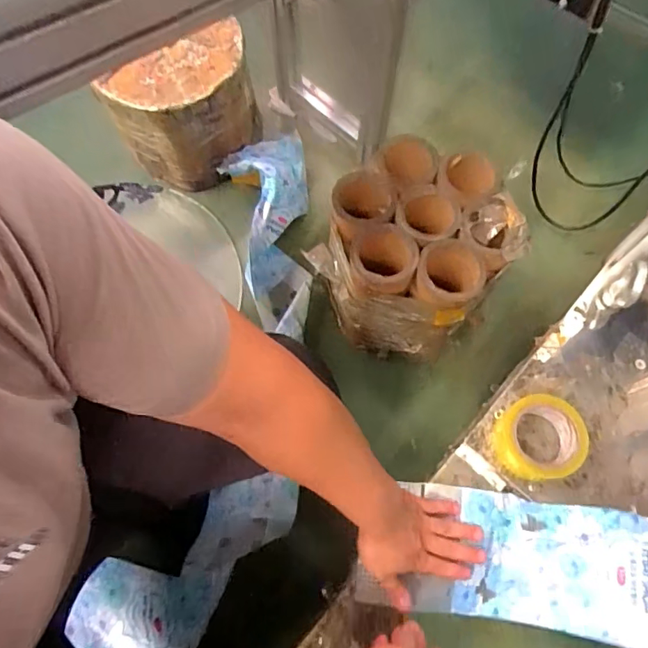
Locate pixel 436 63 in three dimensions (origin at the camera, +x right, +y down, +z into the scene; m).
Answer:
(0.271, -0.626, 1.220)

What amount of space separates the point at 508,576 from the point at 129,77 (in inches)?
38.56

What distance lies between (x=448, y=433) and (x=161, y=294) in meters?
0.713

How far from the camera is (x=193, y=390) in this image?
344 mm

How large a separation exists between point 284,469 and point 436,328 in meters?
0.386

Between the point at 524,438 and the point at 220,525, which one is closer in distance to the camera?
the point at 524,438

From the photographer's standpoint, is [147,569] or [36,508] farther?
[147,569]

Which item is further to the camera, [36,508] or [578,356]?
[578,356]

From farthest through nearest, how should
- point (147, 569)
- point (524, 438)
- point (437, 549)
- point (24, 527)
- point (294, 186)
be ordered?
point (294, 186) → point (147, 569) → point (524, 438) → point (437, 549) → point (24, 527)

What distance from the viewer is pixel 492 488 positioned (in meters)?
0.676

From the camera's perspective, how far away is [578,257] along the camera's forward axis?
41.36 inches

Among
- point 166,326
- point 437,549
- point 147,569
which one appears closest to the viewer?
point 166,326

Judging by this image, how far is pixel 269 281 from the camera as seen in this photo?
1003 millimetres

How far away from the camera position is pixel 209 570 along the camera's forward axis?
2.531ft

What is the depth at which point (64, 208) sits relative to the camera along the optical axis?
0.875 feet

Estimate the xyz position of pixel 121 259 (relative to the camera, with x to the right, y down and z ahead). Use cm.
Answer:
(-11.9, -3.8, 30.2)

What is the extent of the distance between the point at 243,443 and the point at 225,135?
0.738 metres

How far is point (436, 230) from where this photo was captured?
73.1cm

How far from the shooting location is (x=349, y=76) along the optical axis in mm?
1006

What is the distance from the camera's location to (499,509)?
0.670 meters

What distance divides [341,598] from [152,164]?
0.862 metres

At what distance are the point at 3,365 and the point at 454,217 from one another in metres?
0.614

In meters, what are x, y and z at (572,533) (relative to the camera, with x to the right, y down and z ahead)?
(0.323, 0.272, 0.641)
